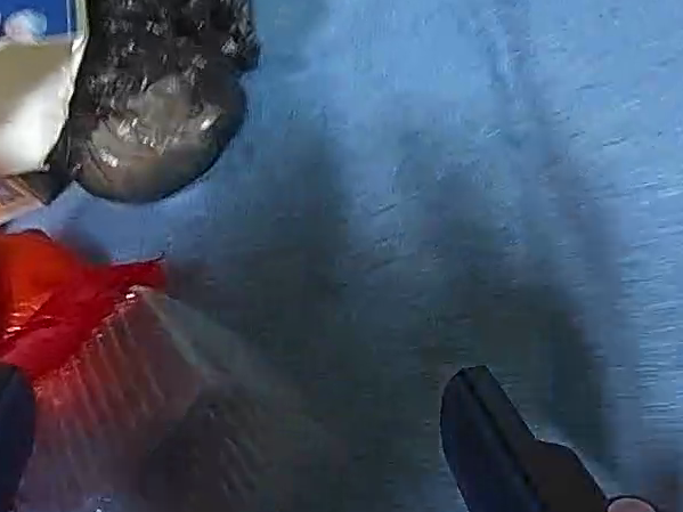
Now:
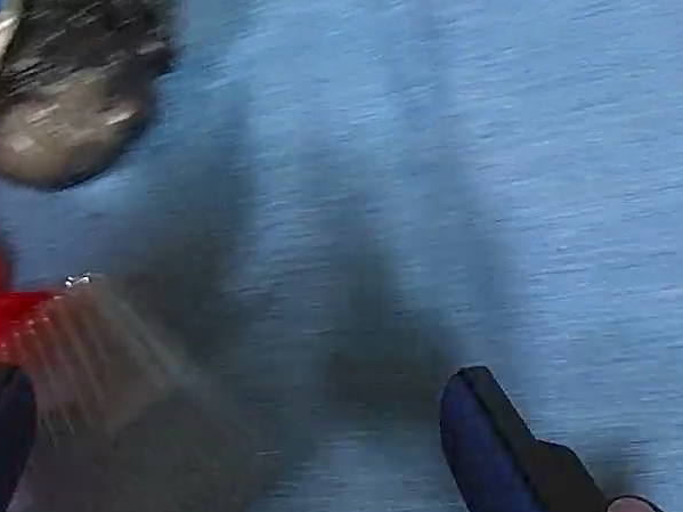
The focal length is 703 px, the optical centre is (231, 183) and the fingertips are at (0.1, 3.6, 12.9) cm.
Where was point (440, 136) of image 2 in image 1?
[529, 106]
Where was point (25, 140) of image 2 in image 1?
[114, 156]
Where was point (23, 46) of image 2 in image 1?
[99, 62]
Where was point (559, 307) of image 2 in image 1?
[664, 273]
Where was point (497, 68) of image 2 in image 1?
[578, 30]
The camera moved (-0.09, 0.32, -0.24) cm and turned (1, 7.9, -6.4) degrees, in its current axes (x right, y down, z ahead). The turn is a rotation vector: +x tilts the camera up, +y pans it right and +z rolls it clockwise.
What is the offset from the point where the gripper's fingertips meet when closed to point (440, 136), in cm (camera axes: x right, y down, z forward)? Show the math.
In image 1: (529, 106)
Lens distortion: too large to triangulate
Estimated depth ~ 17.7 cm
Right of the camera ~ 5.5 cm
Down from the camera ~ -1.2 cm
From the fingertips = (right, down, depth) - fingertips = (5.5, -1.2, 17.7) - (0.1, 3.6, 12.9) = (5.4, -4.8, 4.8) cm
Between the fingers? no
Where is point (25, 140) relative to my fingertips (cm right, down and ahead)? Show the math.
In image 1: (114, 156)
Lens distortion: too large to triangulate
Estimated depth ~ 20.3 cm
Right of the camera ~ -6.1 cm
Down from the camera ~ -1.3 cm
From the fingertips = (right, down, depth) - fingertips = (-6.1, -1.3, 20.3) - (0.1, 3.6, 12.9) = (-6.2, -4.9, 7.4) cm
Between the fingers? no
